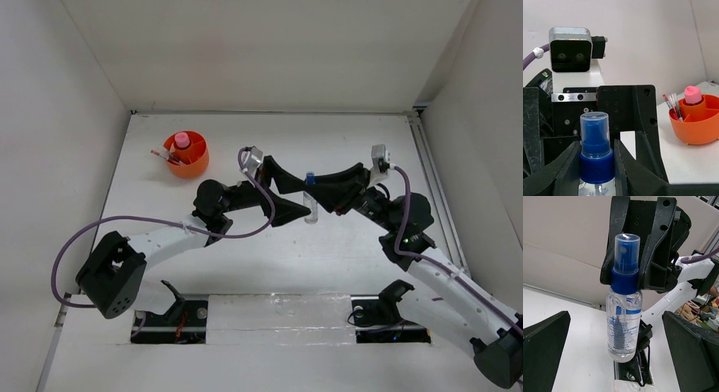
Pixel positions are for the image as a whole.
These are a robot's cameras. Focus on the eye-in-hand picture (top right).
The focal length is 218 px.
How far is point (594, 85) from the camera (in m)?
0.242
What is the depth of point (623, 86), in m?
0.234
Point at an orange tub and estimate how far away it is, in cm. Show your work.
Position in the image: (699, 126)
Opposite edges: (695, 105), (703, 144)
Span in pixels = √((703 - 695)² + (144 - 105)²) = 40 px
Real span ≈ 11.1 cm
Depth = focal length × real span / span in pixels = 218 × 11.1 / 40 = 60.5 cm
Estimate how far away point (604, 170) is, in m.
0.123
